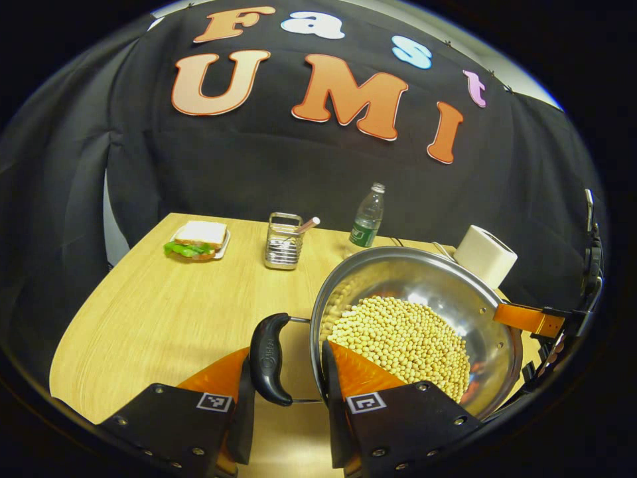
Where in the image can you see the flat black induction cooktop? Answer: I can't see the flat black induction cooktop here.
Q: distance between the steel pot at (434, 279) and the point at (237, 257)? Tell me briefly. Answer: Estimated: 39.8 centimetres.
What distance is the sandwich from the camera at? Tell me briefly. Answer: Estimated at 38.9 centimetres.
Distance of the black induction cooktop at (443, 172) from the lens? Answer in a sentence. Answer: I don't see any black induction cooktop in this image.
